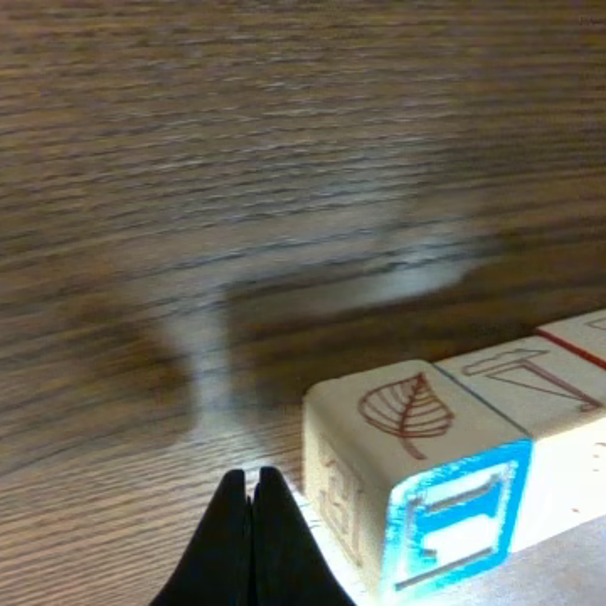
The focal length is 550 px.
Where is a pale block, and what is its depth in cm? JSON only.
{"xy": [414, 453], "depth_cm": 9.1}
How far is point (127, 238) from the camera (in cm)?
8.7
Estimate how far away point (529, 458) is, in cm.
9.6
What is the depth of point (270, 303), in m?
0.101
